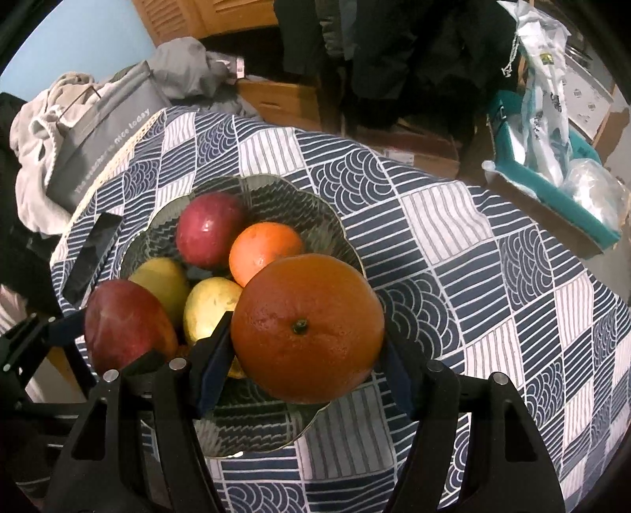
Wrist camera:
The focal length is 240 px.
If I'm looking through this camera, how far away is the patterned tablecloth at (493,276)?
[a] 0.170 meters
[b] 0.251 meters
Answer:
a
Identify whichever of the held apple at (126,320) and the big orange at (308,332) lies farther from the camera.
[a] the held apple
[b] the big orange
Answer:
a
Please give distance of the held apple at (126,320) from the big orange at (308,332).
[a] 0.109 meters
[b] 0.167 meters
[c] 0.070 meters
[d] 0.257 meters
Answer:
a
